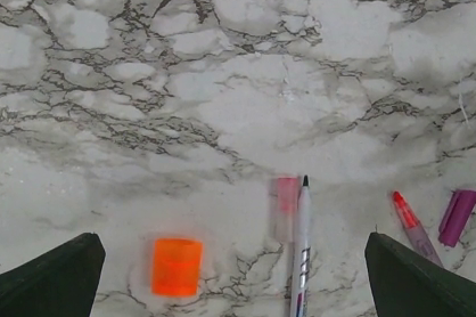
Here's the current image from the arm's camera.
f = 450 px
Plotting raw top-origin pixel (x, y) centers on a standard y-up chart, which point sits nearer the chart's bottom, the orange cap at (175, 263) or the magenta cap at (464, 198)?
the magenta cap
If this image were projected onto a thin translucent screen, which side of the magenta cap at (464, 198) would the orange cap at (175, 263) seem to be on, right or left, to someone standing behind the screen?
right
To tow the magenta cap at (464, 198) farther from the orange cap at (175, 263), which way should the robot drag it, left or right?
right
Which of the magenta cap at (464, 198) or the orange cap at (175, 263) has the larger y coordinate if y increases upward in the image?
the magenta cap
